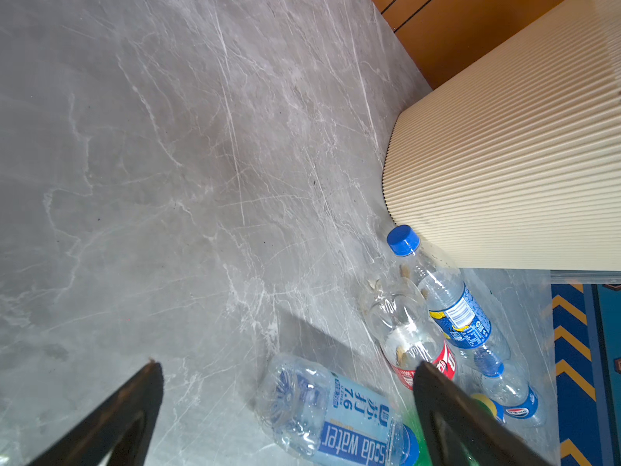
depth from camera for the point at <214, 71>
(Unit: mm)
about 224mm

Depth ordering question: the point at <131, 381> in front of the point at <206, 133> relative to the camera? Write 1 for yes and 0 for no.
1

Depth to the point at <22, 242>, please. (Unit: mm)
about 135mm

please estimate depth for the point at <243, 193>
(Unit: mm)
about 225mm

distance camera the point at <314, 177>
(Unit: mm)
about 280mm

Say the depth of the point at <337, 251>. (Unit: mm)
about 287mm

